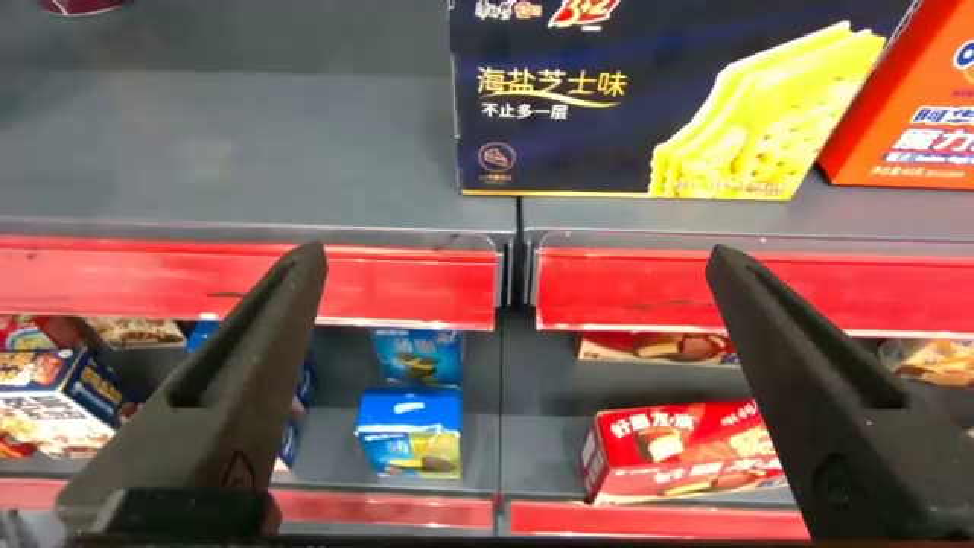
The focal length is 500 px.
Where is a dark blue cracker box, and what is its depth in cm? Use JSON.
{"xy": [411, 417], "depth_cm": 48.4}
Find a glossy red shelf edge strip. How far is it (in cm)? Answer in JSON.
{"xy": [539, 518], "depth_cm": 55.3}
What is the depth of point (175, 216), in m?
0.239
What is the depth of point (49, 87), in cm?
31.5
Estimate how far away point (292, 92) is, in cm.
30.7
